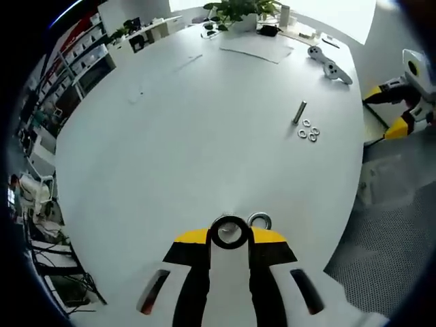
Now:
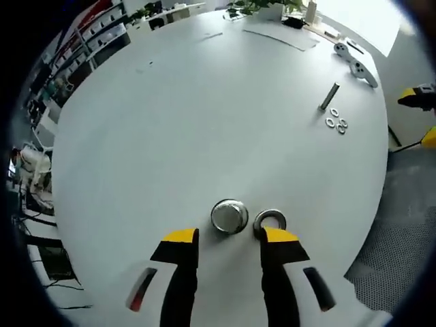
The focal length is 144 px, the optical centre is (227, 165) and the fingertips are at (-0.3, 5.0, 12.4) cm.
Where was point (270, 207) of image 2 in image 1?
[259, 211]
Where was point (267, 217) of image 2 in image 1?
[256, 219]
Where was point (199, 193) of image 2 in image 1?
[200, 207]
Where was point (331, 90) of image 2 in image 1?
[300, 108]
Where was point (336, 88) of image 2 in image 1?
[304, 105]
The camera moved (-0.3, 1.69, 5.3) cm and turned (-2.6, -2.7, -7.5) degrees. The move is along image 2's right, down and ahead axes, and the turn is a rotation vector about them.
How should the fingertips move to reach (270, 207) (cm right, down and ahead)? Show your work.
Match in image 1: (259, 211)
Lens distortion: too large to triangulate
Estimated depth ≈ 14.8 cm
Right of the camera ≈ 4.7 cm
Down from the camera ≈ 4.6 cm
From the fingertips = (right, down, depth) - fingertips = (4.7, 4.6, 14.8) - (-0.3, 5.0, 12.4) = (5.0, -0.4, 2.4) cm
Would closing now pinch that exact spot? no
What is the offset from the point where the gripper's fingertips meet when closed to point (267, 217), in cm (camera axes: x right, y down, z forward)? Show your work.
Match in image 1: (256, 219)
Lens distortion: too large to triangulate
Estimated depth ≈ 14.4 cm
Right of the camera ≈ 4.3 cm
Down from the camera ≈ 5.6 cm
From the fingertips = (right, down, depth) - fingertips = (4.3, 5.6, 14.4) - (-0.3, 5.0, 12.4) = (4.6, 0.6, 2.0) cm
Would closing now pinch that exact spot? no
